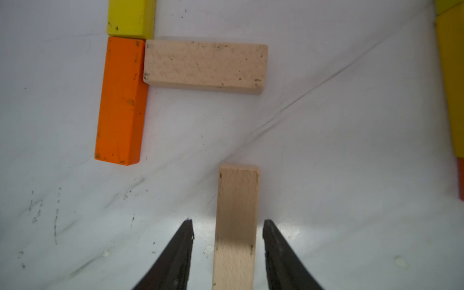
tcp to the beige block at (216, 67) along the approach axis, how far
Answer: 6.2 centimetres
Along the direction of approach, how far does the yellow plank at (131, 15) lie ahead of the tips?
Answer: 8.5 centimetres
How much up-down offset separates the orange plank at (124, 90) from the TCP's approach line in the tool frame?
Answer: up: 6.4 centimetres
Please report the left/right offset of the beige block at (216, 67) from the gripper.
Answer: left: 0.8 centimetres
From this vantage point, how far off is the orange plank at (124, 90)?
Answer: 12.3 centimetres
Operator question: how far should I jog the arm left/right and up/down to center on the yellow plank at (131, 15)?
Answer: left: 7.3 centimetres, then up: 11.1 centimetres
From the wrist camera, does the orange plank at (124, 90) show up left or right of the gripper?
Answer: left
What is the vertical displacement of the beige block at (216, 67) from the gripper axis in the tool frame?
Answer: up: 7.9 centimetres
